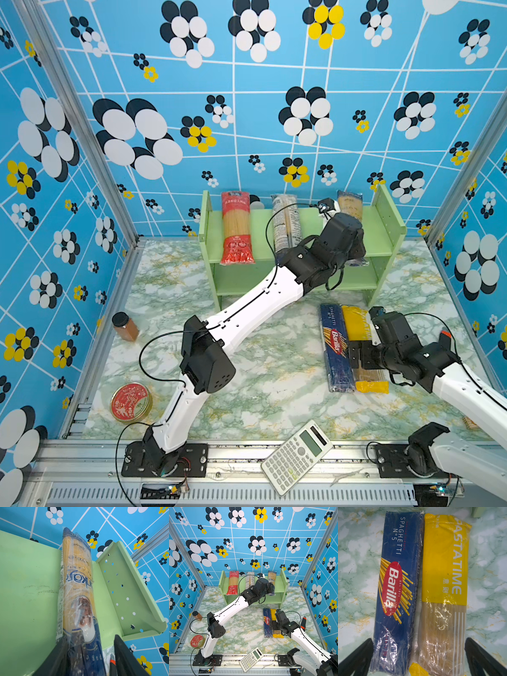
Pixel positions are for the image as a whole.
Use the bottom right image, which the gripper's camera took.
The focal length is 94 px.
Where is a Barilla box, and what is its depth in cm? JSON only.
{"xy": [397, 580], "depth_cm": 15.5}
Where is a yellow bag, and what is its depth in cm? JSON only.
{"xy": [444, 565], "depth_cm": 15.6}
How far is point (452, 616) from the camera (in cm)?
14.7
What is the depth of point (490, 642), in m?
0.166
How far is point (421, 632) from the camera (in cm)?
15.6
